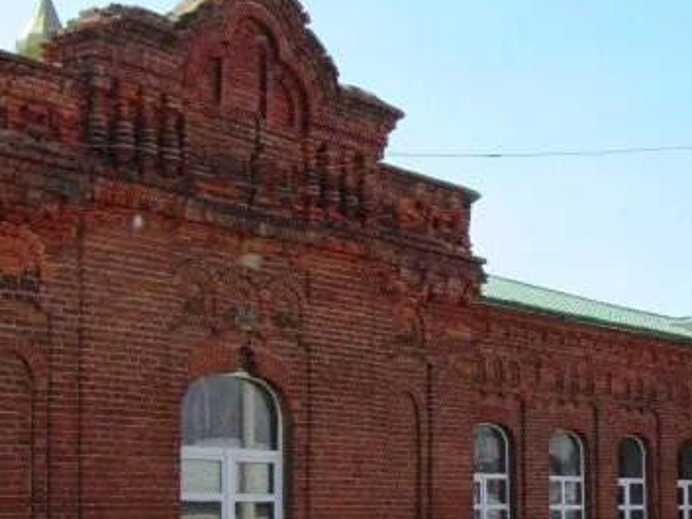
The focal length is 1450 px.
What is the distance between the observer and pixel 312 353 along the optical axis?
13626 mm

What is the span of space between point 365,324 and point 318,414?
1115mm

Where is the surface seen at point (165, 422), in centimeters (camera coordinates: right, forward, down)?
(-150, 1219, 136)

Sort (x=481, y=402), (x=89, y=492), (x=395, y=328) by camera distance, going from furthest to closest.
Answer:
1. (x=481, y=402)
2. (x=395, y=328)
3. (x=89, y=492)

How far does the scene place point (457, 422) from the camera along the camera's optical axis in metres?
15.4

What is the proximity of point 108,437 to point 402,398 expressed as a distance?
3855mm

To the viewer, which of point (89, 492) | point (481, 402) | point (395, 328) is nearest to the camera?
point (89, 492)

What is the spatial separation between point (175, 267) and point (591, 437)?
32.0 ft

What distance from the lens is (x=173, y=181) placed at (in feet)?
40.7

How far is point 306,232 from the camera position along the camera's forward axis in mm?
13489

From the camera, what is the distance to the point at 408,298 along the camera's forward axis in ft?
48.4

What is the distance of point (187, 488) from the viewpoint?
12558 millimetres

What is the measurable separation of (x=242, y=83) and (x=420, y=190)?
2.62 metres

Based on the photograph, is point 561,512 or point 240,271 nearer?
point 240,271

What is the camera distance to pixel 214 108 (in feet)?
42.5

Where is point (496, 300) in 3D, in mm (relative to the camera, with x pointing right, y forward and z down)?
(1932, 18523, 523)

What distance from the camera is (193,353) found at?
12.5 m

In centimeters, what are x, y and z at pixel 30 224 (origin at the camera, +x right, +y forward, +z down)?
(-240, 1145, -25)

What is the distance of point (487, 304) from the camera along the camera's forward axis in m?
18.4

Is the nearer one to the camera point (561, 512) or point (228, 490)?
point (228, 490)

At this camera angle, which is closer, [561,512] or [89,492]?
[89,492]

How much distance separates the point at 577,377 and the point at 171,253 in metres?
9.37

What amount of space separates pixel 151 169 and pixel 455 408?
186 inches
